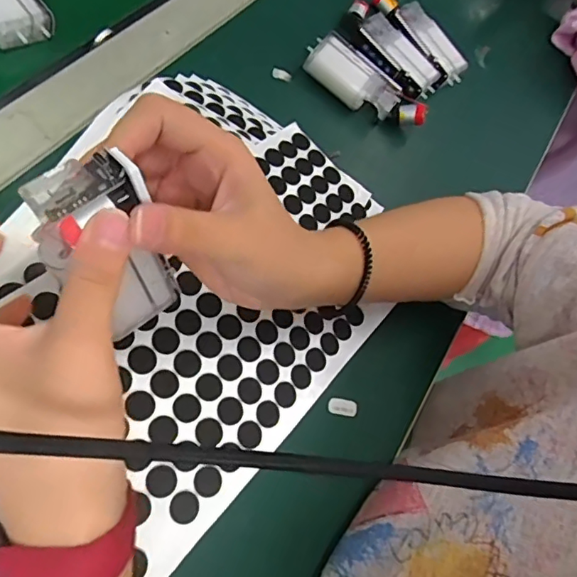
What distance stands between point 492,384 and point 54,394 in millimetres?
260

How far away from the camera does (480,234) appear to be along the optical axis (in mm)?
338

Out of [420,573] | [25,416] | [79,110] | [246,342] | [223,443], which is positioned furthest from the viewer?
[79,110]

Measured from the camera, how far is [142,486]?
24.9 centimetres

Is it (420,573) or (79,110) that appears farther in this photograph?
(79,110)

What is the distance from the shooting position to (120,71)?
1.258 ft

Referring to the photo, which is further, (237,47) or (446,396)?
(237,47)

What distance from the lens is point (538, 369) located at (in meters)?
0.295

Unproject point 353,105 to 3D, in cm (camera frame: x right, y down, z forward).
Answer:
(5.4, -15.3, 44.1)

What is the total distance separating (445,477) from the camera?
181 millimetres

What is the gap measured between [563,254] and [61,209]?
0.260 metres

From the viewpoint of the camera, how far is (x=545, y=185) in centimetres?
77.1

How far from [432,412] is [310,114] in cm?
25.7

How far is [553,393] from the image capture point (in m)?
0.288

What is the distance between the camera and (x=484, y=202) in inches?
13.82

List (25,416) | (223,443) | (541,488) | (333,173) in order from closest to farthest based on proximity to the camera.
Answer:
(25,416), (541,488), (223,443), (333,173)

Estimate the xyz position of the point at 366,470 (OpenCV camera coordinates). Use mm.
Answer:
(26, 61, 176)

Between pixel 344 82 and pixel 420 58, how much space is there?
0.093 metres

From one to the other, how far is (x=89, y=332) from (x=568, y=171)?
74.8 centimetres

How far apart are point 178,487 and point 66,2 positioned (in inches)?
20.48

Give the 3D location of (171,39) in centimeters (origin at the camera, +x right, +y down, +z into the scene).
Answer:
(-9.0, -19.2, 40.7)

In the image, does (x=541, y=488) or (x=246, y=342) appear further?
(x=246, y=342)

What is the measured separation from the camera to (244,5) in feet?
1.446
